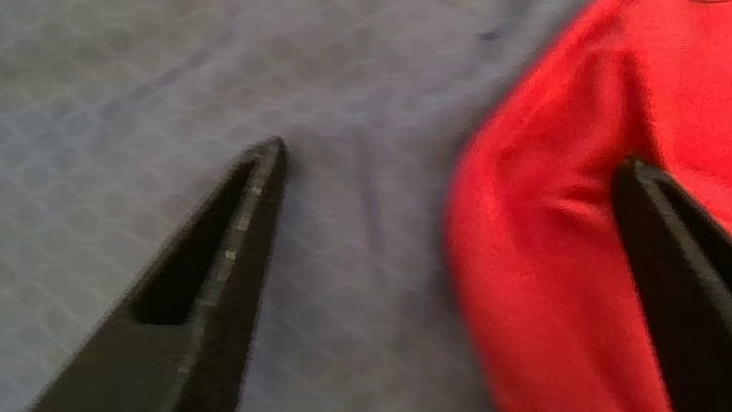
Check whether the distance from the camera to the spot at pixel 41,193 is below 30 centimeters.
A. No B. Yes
B. Yes
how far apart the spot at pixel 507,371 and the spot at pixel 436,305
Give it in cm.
2.0 centimeters.
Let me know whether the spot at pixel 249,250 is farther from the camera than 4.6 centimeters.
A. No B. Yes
B. Yes
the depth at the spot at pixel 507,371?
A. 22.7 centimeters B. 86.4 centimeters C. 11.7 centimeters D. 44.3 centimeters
C. 11.7 centimeters
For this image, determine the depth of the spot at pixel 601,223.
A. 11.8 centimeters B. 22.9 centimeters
A. 11.8 centimeters
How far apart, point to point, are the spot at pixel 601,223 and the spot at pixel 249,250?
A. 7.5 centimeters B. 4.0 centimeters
A. 7.5 centimeters
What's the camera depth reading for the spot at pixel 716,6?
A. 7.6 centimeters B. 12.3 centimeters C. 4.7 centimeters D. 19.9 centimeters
B. 12.3 centimeters
